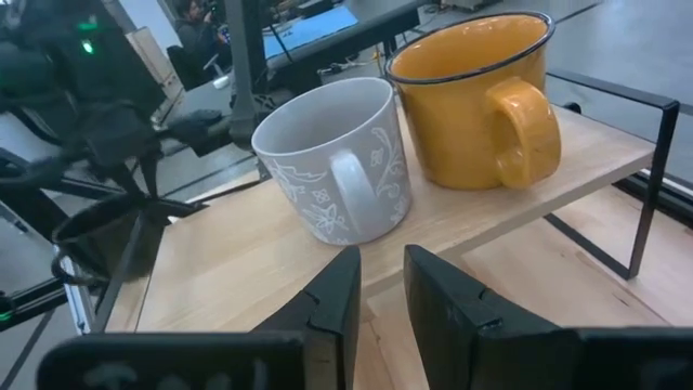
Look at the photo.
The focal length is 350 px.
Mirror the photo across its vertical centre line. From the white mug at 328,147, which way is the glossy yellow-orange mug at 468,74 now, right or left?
left
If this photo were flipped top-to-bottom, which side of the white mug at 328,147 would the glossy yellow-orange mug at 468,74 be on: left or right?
right
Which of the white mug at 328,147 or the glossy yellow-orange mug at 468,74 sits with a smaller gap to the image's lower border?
the white mug
